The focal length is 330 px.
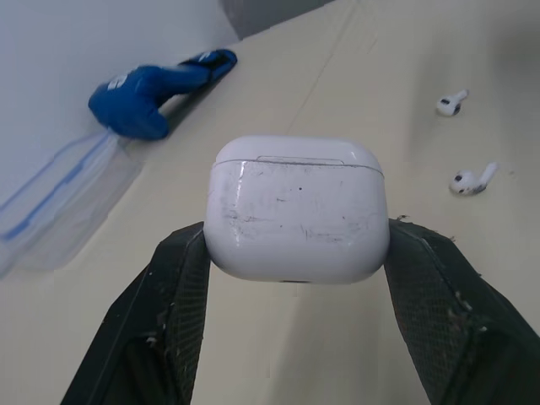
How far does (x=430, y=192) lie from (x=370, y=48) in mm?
301

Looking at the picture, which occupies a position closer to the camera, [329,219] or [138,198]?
[329,219]

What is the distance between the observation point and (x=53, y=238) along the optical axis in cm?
41.2

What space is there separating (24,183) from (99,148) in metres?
0.161

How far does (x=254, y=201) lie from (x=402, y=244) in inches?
1.54

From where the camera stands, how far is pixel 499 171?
0.204 metres

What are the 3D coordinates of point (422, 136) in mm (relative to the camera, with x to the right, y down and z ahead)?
(120, -54, 264)

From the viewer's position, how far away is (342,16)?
609 mm

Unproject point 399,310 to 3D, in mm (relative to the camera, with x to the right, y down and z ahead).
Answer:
(32, 27, 84)

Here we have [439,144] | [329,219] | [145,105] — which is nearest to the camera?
[329,219]

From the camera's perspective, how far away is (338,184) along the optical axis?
0.091 m

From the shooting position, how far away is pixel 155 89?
56.3 cm

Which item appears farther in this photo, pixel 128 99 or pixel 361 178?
pixel 128 99

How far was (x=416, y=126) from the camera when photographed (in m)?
0.276

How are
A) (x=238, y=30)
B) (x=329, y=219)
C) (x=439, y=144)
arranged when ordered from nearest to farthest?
(x=329, y=219) → (x=439, y=144) → (x=238, y=30)

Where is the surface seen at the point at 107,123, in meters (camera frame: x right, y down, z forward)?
(-0.306, -0.148, 0.611)

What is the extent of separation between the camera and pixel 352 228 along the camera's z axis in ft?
0.280

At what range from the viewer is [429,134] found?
261 mm

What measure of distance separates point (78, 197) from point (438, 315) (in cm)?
47.3

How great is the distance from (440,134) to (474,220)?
0.299ft

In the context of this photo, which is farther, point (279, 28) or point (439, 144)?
point (279, 28)

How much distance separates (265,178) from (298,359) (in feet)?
0.431

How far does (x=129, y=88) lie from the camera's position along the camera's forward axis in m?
0.539
